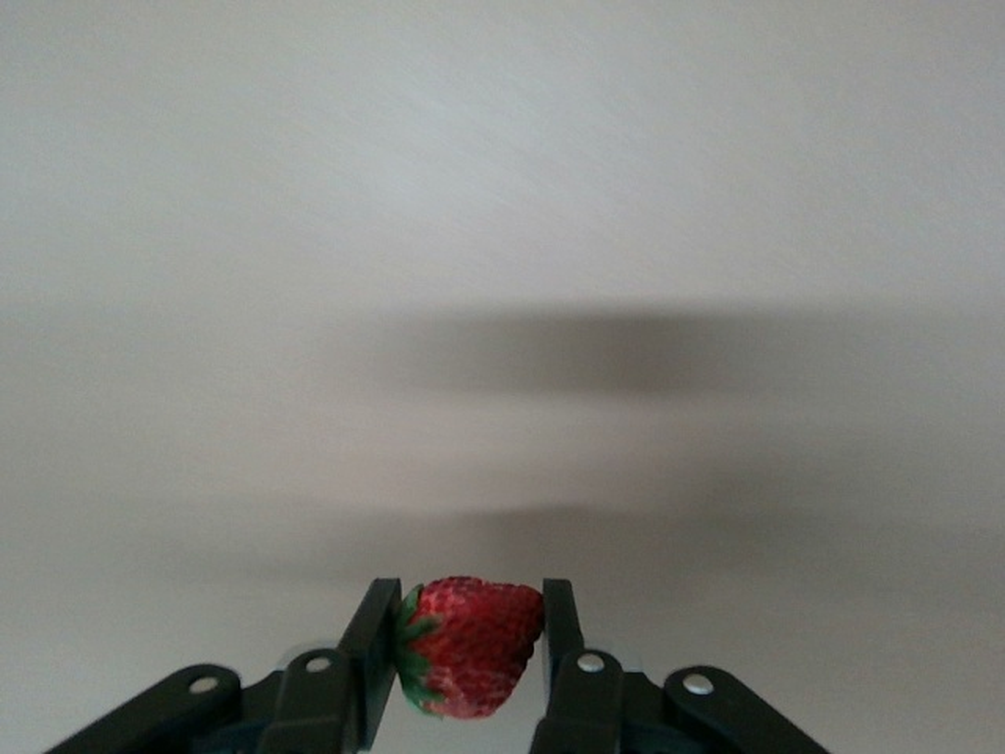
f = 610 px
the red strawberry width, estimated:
1.2 in.
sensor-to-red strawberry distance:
5.2 in.
